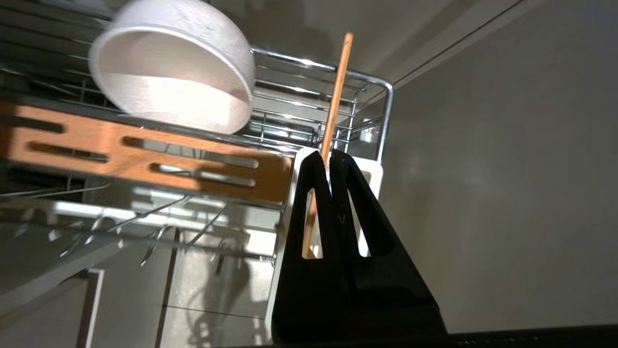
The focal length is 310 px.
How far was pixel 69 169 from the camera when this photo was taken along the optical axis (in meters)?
0.262

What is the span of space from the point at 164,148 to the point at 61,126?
8.7cm

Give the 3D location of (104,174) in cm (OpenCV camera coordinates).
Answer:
(-17.0, -0.3, 26.2)

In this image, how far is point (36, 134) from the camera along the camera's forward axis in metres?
0.261

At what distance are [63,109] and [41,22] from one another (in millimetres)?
118

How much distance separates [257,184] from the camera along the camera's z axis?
0.269m

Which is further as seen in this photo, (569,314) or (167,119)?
(167,119)

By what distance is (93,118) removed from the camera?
26.4cm

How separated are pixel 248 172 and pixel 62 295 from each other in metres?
0.287

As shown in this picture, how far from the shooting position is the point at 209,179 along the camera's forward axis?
26.7 cm

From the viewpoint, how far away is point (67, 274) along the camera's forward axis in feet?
1.149

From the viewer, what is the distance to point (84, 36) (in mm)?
316

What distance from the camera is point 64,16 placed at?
298 mm

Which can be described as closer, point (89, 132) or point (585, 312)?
point (585, 312)

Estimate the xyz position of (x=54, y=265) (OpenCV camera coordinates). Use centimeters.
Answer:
(-27.8, 9.5, 34.5)

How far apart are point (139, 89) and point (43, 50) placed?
151mm

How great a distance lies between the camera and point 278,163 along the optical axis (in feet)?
0.883

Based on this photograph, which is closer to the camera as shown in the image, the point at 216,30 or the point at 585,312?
the point at 585,312

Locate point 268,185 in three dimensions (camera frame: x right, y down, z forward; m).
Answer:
(-0.034, 0.006, 0.269)

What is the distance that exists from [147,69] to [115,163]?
3.33 inches

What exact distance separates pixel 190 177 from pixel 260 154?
62 mm
